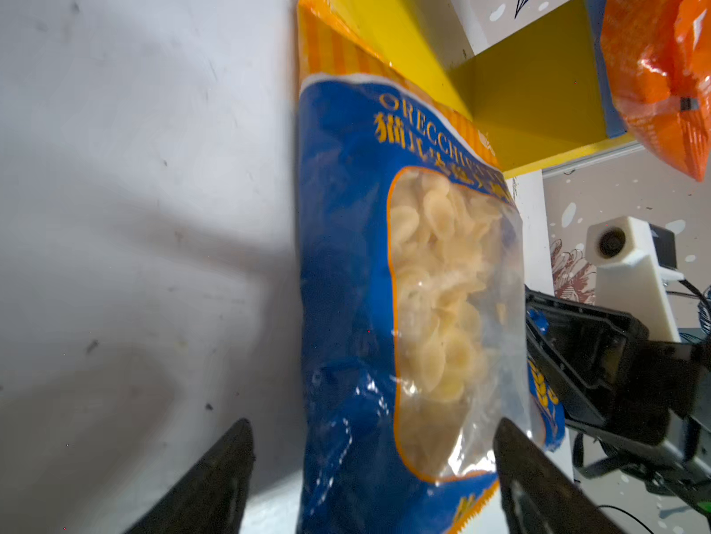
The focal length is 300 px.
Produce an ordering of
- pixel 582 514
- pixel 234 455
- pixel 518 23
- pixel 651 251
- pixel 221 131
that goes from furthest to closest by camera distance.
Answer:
pixel 518 23
pixel 651 251
pixel 221 131
pixel 234 455
pixel 582 514

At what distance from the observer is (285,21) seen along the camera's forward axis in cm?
16.2

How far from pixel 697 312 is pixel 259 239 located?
0.85 meters

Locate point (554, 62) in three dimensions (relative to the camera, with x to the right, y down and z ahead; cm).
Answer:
(21.3, -20.3, 30.3)

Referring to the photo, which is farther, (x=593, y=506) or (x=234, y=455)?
(x=234, y=455)

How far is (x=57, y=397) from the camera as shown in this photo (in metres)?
0.09

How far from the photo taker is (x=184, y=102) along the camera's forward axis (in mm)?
120

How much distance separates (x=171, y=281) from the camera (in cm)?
11.1

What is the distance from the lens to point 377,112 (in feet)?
0.43

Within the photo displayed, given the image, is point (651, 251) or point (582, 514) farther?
point (651, 251)

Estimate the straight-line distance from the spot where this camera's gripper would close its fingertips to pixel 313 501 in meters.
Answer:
0.03

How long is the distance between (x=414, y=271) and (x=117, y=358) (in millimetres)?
103

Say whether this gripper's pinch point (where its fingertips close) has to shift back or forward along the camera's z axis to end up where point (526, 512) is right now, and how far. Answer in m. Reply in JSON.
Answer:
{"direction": "back", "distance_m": 0.018}

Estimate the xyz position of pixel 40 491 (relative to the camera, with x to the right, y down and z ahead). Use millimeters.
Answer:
(-83, 55, 85)

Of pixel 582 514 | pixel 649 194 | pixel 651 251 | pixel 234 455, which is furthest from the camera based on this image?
pixel 649 194

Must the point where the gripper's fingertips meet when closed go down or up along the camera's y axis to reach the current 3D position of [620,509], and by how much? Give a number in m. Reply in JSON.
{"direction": "down", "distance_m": 0.408}

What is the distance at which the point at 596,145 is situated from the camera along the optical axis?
0.25m

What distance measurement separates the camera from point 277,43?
157 millimetres

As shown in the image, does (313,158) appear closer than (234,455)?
No

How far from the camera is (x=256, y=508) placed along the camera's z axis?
0.410ft

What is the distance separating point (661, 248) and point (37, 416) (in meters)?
0.32

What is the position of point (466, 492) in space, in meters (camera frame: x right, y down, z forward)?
(0.040, 0.076, 0.108)

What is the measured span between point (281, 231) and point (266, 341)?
48 mm

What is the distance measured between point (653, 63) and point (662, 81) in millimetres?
16

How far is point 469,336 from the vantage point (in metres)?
0.12

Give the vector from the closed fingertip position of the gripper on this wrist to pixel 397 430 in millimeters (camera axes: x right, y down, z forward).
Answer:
(10, 2, 5)
